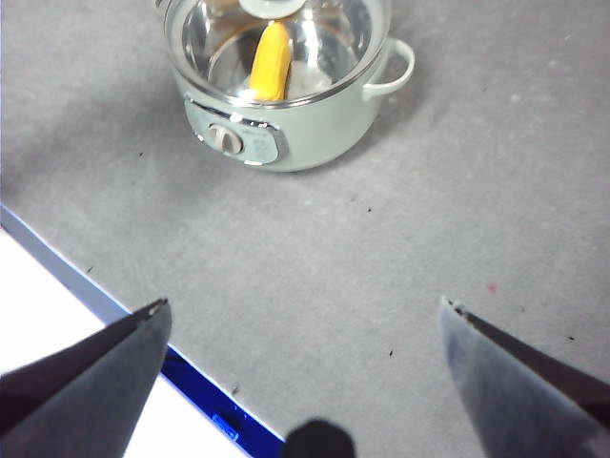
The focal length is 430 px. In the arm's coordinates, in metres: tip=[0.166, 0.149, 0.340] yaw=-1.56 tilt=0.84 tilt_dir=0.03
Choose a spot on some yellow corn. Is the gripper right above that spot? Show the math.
Yellow corn: at (272, 59)
Going straight down, the gripper lands at: (314, 402)
Error right in the image ≈ -0.051 m
Error up in the image ≈ 0.368 m
Image right, in the arm's axes = (cos(yaw), sin(yaw)) = (cos(-1.56), sin(-1.56)) = (0.011, -1.000)
Image up, in the arm's axes = (-sin(yaw), cos(yaw)) = (1.000, 0.011)
Move = error right · image right + error up · image up = -0.051 · (0.011, -1.000) + 0.368 · (1.000, 0.011) = (0.367, 0.055) m
New position = tip + move = (0.166, 0.149) + (0.367, 0.055) = (0.533, 0.204) m
Length of the move = √(0.367² + 0.055²) = 0.371 m
Lined up (within 0.02 m)? 0.371 ≥ 0.02, so no
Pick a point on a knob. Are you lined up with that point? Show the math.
Knob: at (227, 142)
Going straight down, the gripper lands at: (314, 402)
Error right in the image ≈ -0.093 m
Error up in the image ≈ 0.249 m
Image right, in the arm's axes = (cos(yaw), sin(yaw)) = (cos(-1.56), sin(-1.56)) = (0.011, -1.000)
Image up, in the arm's axes = (-sin(yaw), cos(yaw)) = (1.000, 0.011)
Move = error right · image right + error up · image up = -0.093 · (0.011, -1.000) + 0.249 · (1.000, 0.011) = (0.248, 0.096) m
New position = tip + move = (0.166, 0.149) + (0.248, 0.096) = (0.414, 0.245) m
Length of the move = √(0.248² + 0.096²) = 0.266 m
Lined up (within 0.02 m)? 0.266 ≥ 0.02, so no
